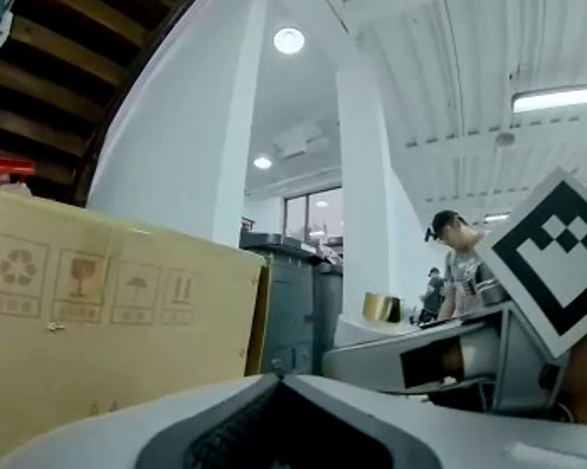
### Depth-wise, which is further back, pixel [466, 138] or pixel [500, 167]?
Pixel [500, 167]

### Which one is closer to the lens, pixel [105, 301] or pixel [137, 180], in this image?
Pixel [105, 301]

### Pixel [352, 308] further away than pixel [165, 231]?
Yep

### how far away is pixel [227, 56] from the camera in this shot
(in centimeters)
Approximately 82.9 centimetres

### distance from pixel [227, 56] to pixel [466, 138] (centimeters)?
Approximately 280.0 centimetres

